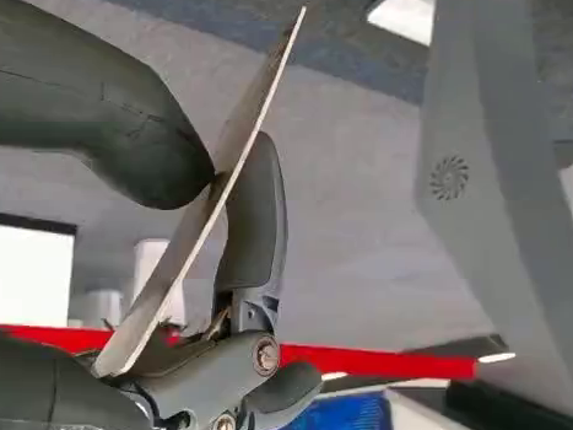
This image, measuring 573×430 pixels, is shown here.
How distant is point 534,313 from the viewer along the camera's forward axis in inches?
35.05

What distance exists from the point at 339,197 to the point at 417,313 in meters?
2.21

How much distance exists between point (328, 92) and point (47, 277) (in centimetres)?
149.1

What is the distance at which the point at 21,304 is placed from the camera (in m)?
2.17

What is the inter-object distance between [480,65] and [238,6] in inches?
22.55

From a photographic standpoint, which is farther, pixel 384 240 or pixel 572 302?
pixel 384 240

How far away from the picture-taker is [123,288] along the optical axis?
10.602ft

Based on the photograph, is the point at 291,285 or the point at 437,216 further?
the point at 291,285

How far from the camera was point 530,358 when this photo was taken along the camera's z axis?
88.2 centimetres

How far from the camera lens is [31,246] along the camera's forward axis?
2.25m

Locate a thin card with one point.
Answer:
[155,302]

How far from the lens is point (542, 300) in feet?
2.94

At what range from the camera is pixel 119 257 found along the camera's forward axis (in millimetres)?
2765

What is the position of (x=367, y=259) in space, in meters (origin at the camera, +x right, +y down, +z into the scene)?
(0.438, 0.255, 3.061)

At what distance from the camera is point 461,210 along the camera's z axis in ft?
3.42

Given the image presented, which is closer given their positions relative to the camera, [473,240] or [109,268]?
[473,240]

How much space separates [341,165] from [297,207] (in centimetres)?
37.3

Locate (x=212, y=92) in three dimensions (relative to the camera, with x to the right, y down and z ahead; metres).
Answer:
(-0.225, -0.363, 1.591)
